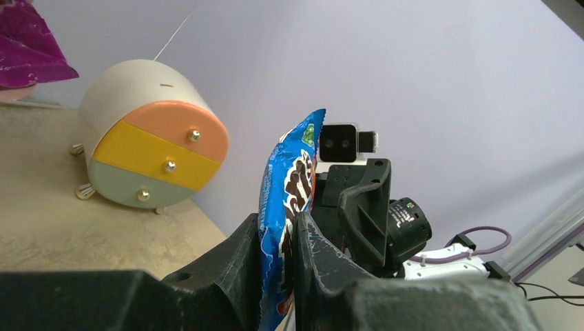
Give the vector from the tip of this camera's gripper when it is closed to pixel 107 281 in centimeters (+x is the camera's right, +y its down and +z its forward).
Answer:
(-1.3, -1.2, -11.6)

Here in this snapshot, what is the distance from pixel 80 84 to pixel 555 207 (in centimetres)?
113.6

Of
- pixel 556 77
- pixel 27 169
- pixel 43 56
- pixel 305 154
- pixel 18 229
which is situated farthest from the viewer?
pixel 556 77

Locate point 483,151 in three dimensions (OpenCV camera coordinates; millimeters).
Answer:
(441, -40, 692)

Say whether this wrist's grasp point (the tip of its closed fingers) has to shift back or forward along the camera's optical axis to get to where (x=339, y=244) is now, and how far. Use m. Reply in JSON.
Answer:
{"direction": "forward", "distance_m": 0.096}

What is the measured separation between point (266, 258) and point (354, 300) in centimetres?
8.6

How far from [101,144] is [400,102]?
2.046ft

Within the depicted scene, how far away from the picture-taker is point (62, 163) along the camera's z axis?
1.770 feet

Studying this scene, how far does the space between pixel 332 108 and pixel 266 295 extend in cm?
66.6

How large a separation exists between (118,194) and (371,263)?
48.7 cm

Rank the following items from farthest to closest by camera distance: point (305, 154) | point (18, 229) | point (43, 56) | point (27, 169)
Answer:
1. point (27, 169)
2. point (18, 229)
3. point (43, 56)
4. point (305, 154)

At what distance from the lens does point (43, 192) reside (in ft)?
1.51

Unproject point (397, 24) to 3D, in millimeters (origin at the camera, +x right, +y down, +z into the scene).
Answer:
(242, -343, 701)

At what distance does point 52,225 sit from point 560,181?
0.99 m

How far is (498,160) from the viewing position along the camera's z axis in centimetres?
68.7

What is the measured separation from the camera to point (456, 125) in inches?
27.46

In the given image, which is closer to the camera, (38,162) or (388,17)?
(38,162)

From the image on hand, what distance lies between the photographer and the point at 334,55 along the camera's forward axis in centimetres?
72.9

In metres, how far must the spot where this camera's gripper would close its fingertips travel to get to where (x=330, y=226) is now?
0.12

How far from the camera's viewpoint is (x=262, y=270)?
108mm

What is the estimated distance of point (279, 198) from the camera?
4.98 inches

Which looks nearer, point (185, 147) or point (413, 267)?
point (413, 267)

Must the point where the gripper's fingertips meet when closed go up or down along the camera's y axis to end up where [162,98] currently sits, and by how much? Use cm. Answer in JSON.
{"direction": "up", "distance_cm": 13.7}

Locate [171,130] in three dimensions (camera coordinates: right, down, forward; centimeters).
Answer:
(-21.3, -6.4, 50.1)

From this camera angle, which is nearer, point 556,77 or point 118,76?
point 118,76

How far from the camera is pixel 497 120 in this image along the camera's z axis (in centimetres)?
68.2

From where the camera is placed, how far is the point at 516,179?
0.68 meters
